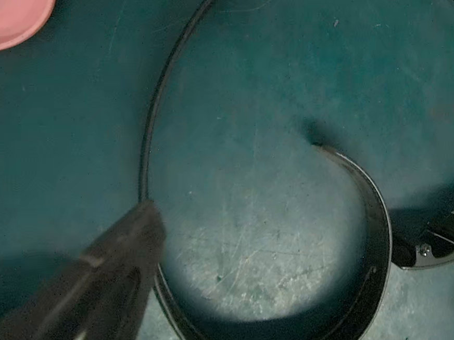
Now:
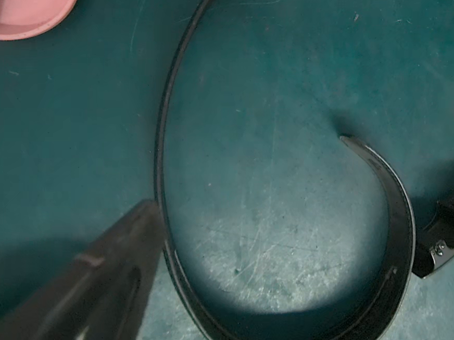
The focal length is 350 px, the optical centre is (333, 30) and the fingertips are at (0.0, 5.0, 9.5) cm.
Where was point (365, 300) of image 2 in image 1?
[347, 301]
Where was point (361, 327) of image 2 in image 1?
[343, 328]
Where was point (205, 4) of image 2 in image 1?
[197, 19]
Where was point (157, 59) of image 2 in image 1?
[137, 70]
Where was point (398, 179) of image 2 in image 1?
[372, 182]
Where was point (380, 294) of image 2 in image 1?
[361, 294]
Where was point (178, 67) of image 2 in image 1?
[167, 78]
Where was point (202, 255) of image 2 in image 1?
[183, 263]
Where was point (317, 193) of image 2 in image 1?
[299, 196]
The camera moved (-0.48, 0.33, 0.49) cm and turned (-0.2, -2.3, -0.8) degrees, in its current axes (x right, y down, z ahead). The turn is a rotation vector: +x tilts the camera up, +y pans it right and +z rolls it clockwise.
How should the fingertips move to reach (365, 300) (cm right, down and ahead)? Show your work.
Match in image 1: (347, 301)
Lens distortion: small
With the camera's turn undone = (347, 301) rotated by (0.2, 2.3, 0.8) degrees = (357, 300)
Disparity in x = 357 - 365 = -8 px, too small to triangulate
Estimated depth ≈ 25.8 cm
Right of the camera ≈ 2.3 cm
Down from the camera ≈ 18.7 cm
From the fingertips = (right, down, depth) - fingertips = (2.3, 18.7, 25.8) - (0.0, 5.0, 9.5) = (2.3, 13.7, 16.3) cm
Is that point where the fingertips would close? no
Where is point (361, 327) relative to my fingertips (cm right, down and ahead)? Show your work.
Match in image 1: (343, 328)
Lens distortion: small
With the camera's turn undone = (343, 328) rotated by (0.2, 2.3, 0.8) degrees = (353, 327)
Disparity in x = 353 - 361 = -8 px, too small to triangulate
Estimated depth ≈ 24.0 cm
Right of the camera ≈ 1.9 cm
Down from the camera ≈ 19.2 cm
From the fingertips = (right, down, depth) - fingertips = (1.9, 19.2, 24.0) - (0.0, 5.0, 9.5) = (1.9, 14.2, 14.5) cm
Is that point where the fingertips would close? no
